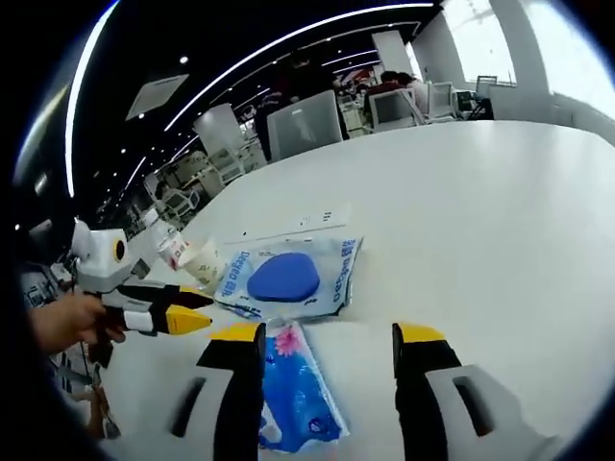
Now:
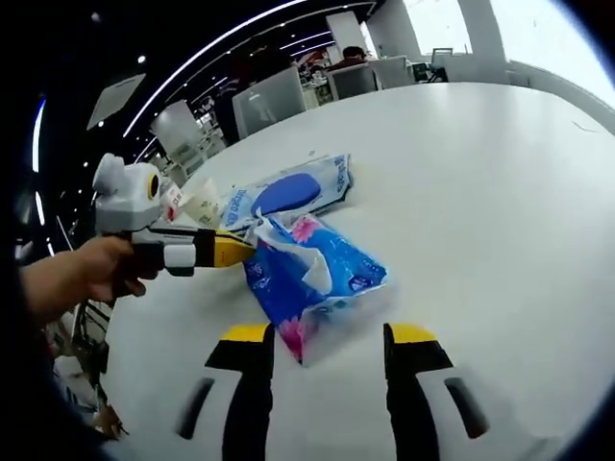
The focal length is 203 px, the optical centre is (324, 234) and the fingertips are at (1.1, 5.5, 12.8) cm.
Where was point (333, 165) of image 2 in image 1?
[339, 256]
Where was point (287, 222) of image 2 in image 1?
[274, 322]
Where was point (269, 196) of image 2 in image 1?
[266, 276]
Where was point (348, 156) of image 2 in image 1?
[359, 243]
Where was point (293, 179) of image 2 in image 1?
[294, 259]
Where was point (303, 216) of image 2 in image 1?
[290, 323]
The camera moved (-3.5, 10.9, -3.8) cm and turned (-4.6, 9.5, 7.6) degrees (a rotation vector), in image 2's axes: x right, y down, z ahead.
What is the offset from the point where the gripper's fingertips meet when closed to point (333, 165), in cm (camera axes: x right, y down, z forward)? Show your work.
Match in image 1: (339, 256)
Lens distortion: small
Without the rotation = (339, 256) rotated by (4.6, -9.5, -7.6) degrees = (307, 240)
Parallax in y = 240 - 165 = 75 px
Pixels from centre = 240 - 234 = 6 px
Depth = (focal length · move down - pixels from centre · move ahead) / parallax = (203 · 10.9 - 6 · (-3.8)) / 75 = (2212.7 - (-22.8)) / 75 = 2235.5 / 75 = 29.8 cm
Right of the camera ≈ 1.4 cm
Down from the camera ≈ -10.5 cm
From the fingertips = (right, down, depth) - fingertips = (1.4, -10.5, 29.8) - (1.1, 5.5, 12.8) = (0.3, -16.0, 17.0) cm
If I closed now, would that point be between the fingertips? no
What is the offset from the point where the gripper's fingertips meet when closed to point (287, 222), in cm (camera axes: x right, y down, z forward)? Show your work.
Match in image 1: (274, 322)
Lens distortion: too large to triangulate
Depth ≈ 25.6 cm
Right of the camera = (x - centre x) · depth / focal length = (287 - 324) · 25.6 / 203 = -4.7 cm
Down from the camera = (y - centre y) · depth / focal length = (222 - 234) · 25.6 / 203 = -1.5 cm
From the fingertips = (right, down, depth) - fingertips = (-4.7, -1.5, 25.6) - (1.1, 5.5, 12.8) = (-5.8, -7.0, 12.8) cm
If I closed now, would that point be between the fingertips? no
